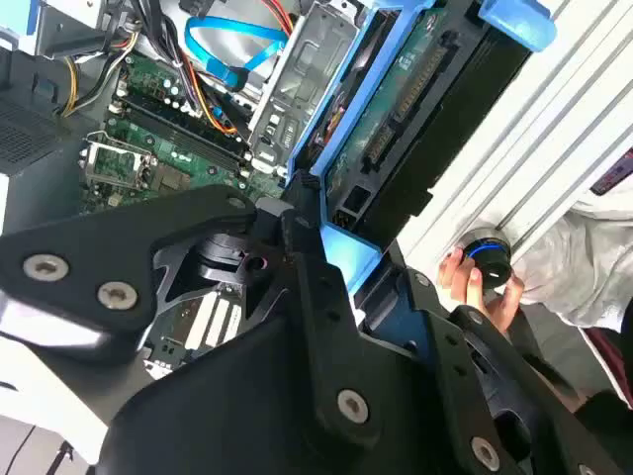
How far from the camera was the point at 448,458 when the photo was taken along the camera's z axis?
64mm

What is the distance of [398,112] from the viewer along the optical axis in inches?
4.46

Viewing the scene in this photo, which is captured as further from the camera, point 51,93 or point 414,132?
point 51,93

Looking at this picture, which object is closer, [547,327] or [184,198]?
[184,198]

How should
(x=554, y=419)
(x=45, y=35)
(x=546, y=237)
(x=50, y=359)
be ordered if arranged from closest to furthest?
(x=50, y=359), (x=554, y=419), (x=45, y=35), (x=546, y=237)

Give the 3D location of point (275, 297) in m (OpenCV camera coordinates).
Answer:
(-0.010, 0.016, 0.100)

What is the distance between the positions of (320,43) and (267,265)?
0.677 feet

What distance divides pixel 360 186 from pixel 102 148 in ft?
1.371

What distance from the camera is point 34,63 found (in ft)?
1.335

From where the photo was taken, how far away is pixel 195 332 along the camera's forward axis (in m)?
0.504

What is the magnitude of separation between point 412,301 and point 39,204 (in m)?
0.407

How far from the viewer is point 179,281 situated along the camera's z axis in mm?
102

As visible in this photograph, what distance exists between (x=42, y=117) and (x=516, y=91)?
49.8 cm

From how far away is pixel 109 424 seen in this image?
0.188 ft

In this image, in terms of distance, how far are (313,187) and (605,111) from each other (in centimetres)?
44.3

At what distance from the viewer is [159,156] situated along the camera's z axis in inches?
17.65

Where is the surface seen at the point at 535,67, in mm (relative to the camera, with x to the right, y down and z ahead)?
(232, -176, 407)

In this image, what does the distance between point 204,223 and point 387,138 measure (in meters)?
0.060

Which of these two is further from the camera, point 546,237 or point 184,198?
point 546,237

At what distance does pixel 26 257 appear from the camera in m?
0.064

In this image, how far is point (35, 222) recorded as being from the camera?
39.6cm

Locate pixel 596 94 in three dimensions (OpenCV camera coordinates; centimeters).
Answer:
(30.4, -15.2, 41.8)

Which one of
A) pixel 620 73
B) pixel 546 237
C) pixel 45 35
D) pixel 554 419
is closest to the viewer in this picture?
pixel 554 419
